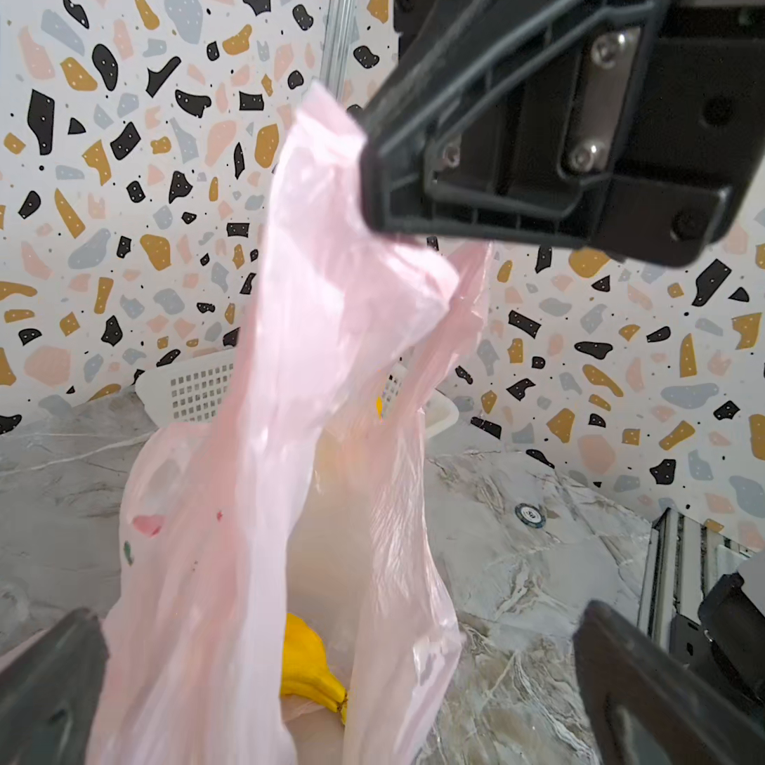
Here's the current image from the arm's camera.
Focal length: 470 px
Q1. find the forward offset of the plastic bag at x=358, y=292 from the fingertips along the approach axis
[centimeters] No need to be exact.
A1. Approximately 3 centimeters

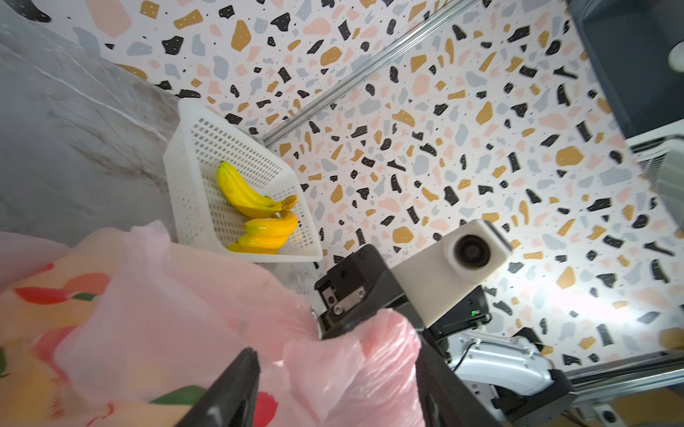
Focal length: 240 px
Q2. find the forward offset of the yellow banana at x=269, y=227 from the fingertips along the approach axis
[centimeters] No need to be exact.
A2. Approximately 34 centimeters

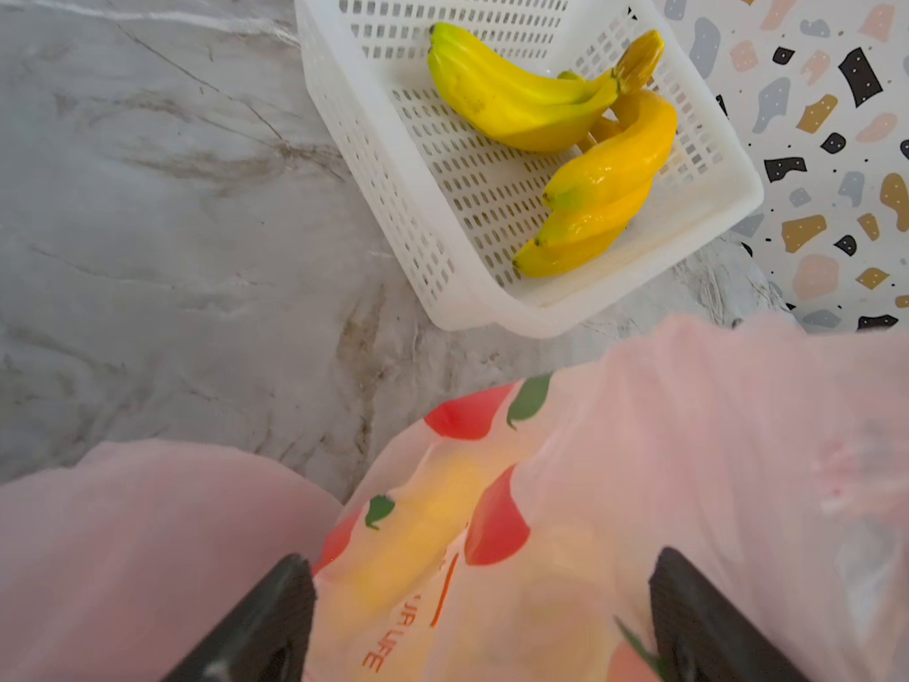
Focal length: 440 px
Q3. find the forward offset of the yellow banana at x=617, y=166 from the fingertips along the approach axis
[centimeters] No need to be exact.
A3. Approximately 24 centimeters

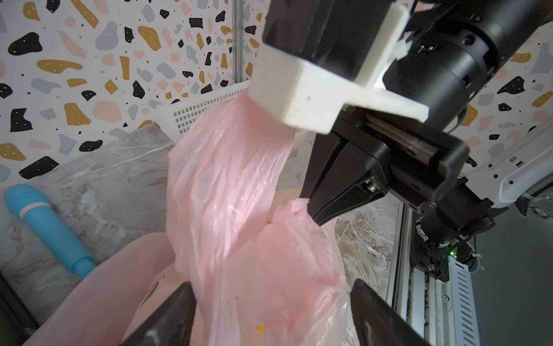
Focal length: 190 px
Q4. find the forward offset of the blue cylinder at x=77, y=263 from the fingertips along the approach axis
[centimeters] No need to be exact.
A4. Approximately 15 centimeters

